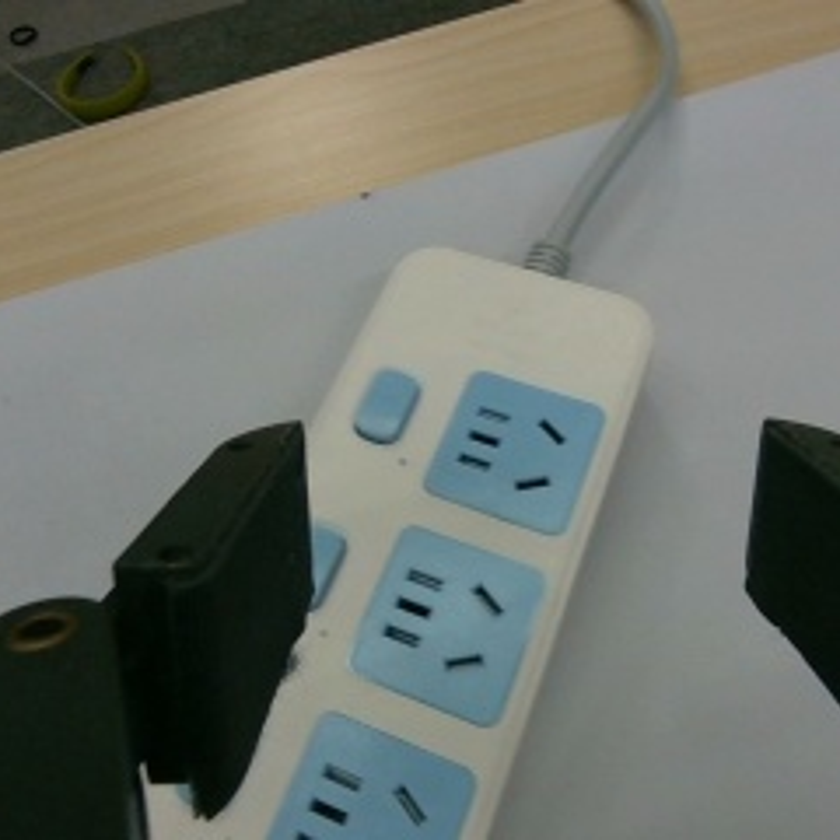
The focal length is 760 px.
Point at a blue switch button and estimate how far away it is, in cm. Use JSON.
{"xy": [386, 407], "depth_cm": 18.1}
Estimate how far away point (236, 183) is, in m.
0.29
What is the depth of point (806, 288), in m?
0.23
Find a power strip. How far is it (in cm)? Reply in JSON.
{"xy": [470, 425], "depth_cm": 17.9}
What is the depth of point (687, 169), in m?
0.25
